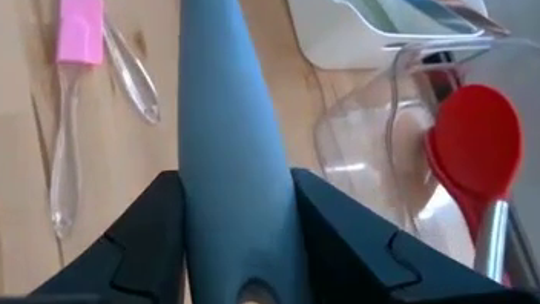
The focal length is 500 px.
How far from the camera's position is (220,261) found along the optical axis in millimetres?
87

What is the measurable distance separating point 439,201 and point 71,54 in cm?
32.9

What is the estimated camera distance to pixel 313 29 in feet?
1.33

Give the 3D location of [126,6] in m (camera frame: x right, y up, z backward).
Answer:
(-0.108, 0.110, -0.360)

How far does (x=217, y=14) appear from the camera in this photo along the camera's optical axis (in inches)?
4.59

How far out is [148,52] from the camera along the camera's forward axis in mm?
359

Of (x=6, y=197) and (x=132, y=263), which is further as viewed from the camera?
(x=6, y=197)

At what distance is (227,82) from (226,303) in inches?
1.79

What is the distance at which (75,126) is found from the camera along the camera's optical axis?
319 millimetres

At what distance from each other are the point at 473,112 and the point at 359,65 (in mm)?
100

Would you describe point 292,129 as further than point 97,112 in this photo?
Yes

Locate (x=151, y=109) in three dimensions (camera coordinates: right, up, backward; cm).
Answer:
(-8.5, 3.0, -34.9)

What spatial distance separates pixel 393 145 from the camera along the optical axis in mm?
452

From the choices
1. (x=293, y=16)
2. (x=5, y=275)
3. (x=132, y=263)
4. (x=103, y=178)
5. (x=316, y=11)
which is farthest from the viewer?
(x=293, y=16)

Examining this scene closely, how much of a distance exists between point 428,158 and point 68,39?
306 millimetres

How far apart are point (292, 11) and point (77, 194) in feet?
0.78

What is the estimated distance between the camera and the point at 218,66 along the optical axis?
0.11 m

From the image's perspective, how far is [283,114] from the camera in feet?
1.32

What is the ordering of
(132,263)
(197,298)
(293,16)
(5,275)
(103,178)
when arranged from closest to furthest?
(132,263)
(197,298)
(5,275)
(103,178)
(293,16)

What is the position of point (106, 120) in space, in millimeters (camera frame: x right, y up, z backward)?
(-112, 21, -330)

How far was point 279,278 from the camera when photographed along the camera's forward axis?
0.09 m

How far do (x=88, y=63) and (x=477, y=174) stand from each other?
30.7cm
